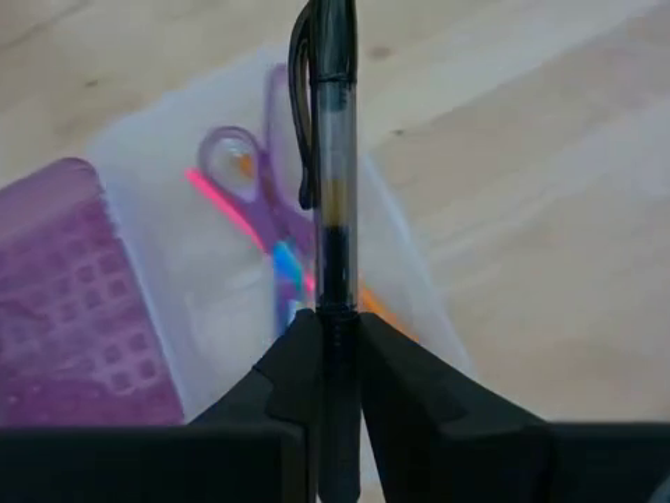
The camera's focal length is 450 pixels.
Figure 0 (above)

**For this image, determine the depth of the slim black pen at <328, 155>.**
0.100 m

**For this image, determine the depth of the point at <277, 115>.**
0.265 m

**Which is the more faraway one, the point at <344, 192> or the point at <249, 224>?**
The point at <249, 224>

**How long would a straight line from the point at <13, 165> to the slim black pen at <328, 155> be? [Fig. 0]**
0.272 m

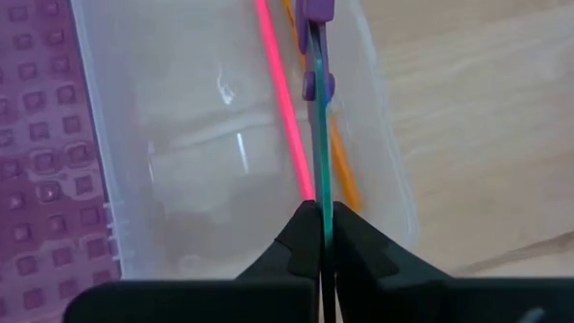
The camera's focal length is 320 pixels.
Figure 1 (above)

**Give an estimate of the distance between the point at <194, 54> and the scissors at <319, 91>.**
0.114 m

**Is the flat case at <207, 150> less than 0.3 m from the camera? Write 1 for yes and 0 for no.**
1

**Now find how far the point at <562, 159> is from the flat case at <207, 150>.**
0.221 m

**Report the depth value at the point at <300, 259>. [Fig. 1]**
0.066 m

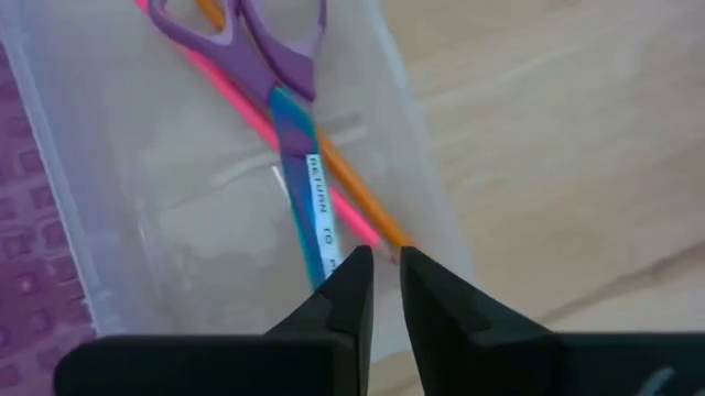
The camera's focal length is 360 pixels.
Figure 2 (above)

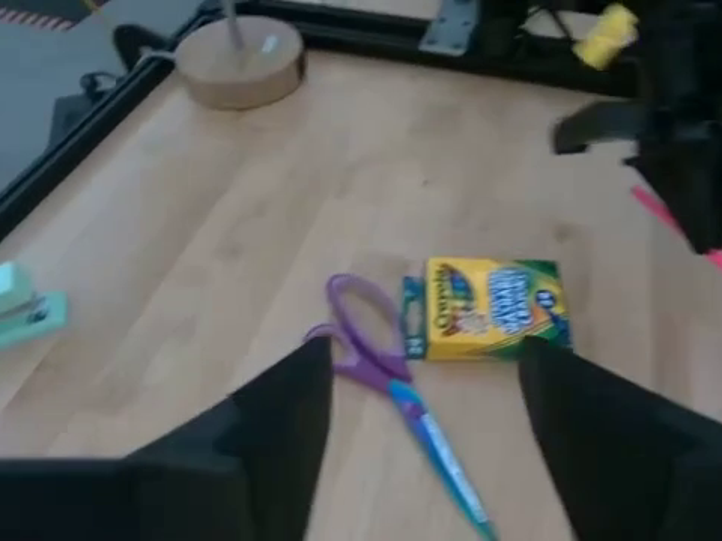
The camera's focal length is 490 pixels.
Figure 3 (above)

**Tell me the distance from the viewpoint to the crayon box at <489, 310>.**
0.336 m

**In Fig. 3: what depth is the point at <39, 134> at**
1.938 m

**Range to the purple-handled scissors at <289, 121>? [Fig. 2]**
0.140 m

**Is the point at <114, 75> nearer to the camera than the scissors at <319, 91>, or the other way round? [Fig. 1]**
The scissors at <319, 91>

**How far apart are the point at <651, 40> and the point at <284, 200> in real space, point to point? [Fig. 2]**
0.212 m

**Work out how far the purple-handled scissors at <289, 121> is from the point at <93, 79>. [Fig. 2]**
0.096 m

